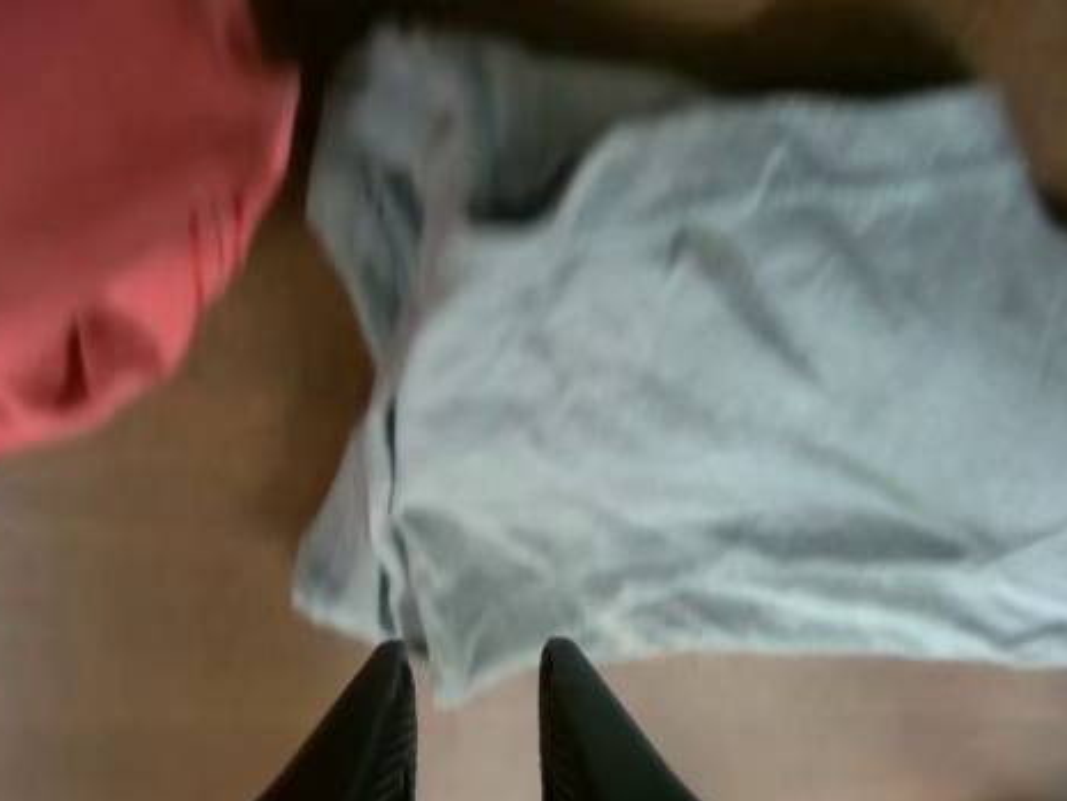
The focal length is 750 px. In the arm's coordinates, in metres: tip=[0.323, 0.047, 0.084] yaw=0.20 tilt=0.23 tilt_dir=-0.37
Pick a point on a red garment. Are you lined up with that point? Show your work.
Red garment: at (19, 150)
Spot straight below the gripper: (406, 363)
Gap right in the picture ≈ -0.046 m
Gap up in the picture ≈ 0.058 m
Picture right, in the arm's axes = (cos(yaw), sin(yaw)) = (cos(0.20), sin(0.20)) = (0.980, 0.199)
Picture up, in the arm's axes = (-sin(yaw), cos(yaw)) = (-0.199, 0.980)
Move = gap right × picture right + gap up × picture up = -0.046 × (0.980, 0.199) + 0.058 × (-0.199, 0.980) = (-0.057, 0.048) m
Target = tip + move = (0.323, 0.047) + (-0.057, 0.048) = (0.266, 0.095) m
Length of the move = √((-0.057)² + 0.048²) = 0.075 m
Lined up (within 0.02 m)? 0.075 ≥ 0.02, so no
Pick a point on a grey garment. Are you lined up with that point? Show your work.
Grey garment: at (781, 405)
Spot straight below the gripper: (406, 363)
Gap right in the picture ≈ 0.099 m
Gap up in the picture ≈ -0.025 m
Picture right, in the arm's axes = (cos(yaw), sin(yaw)) = (cos(0.20), sin(0.20)) = (0.980, 0.199)
Picture up, in the arm's axes = (-sin(yaw), cos(yaw)) = (-0.199, 0.980)
Move = gap right × picture right + gap up × picture up = 0.099 × (0.980, 0.199) + (-0.025) × (-0.199, 0.980) = (0.102, -0.005) m
Target = tip + move = (0.323, 0.047) + (0.102, -0.005) = (0.425, 0.042) m
Length of the move = √(0.102² + (-0.005)²) = 0.102 m
Lined up (within 0.02 m)? 0.102 ≥ 0.02, so no
